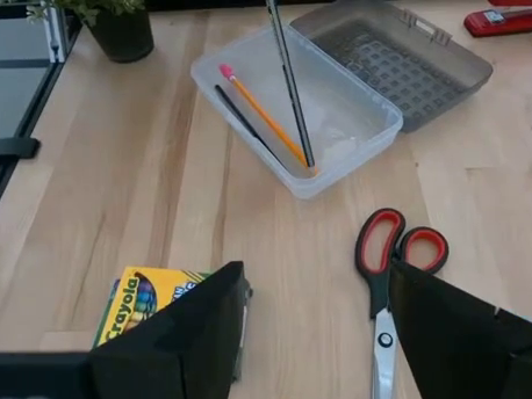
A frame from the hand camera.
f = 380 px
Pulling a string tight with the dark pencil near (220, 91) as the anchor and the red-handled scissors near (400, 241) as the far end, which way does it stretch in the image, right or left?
right

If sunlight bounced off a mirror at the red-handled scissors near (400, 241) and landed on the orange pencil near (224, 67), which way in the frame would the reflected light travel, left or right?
left

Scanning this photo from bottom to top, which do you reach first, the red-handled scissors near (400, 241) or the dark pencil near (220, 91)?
the red-handled scissors

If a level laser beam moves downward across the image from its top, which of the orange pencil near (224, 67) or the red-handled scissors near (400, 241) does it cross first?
the orange pencil

